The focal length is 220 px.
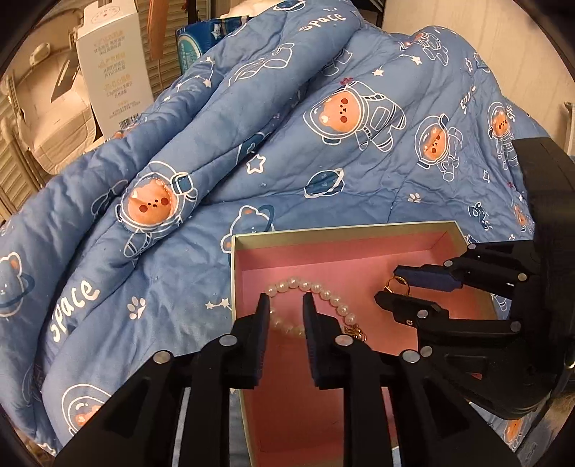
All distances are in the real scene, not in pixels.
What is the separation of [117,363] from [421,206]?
34.8 centimetres

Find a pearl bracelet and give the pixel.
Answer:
(323,291)

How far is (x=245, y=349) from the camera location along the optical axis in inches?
2.96

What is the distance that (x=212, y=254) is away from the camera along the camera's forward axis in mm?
179

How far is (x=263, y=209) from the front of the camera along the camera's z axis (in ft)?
0.687

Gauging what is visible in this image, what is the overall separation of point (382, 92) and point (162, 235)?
9.99 inches

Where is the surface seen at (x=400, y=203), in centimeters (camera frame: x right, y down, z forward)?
(13.6, -4.6, 23.7)

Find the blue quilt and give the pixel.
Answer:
[288, 126]

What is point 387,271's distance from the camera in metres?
0.185

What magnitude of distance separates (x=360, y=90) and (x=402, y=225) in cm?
14.4

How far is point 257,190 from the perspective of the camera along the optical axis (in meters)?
0.217

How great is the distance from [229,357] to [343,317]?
11.1cm

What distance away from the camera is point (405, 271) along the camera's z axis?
0.157m

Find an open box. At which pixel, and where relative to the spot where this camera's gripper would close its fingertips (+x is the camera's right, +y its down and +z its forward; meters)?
(341, 234), offset (0.040, -0.040, 0.025)

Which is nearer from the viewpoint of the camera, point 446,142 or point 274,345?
point 274,345

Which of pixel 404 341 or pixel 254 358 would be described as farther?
pixel 404 341

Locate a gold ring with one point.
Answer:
(397, 286)

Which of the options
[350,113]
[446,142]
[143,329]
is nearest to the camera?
[143,329]

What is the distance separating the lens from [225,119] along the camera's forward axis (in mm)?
164

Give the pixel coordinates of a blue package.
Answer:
(194, 43)

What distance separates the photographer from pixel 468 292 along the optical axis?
15.4 cm

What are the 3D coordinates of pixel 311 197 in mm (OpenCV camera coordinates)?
(26, -47, 228)
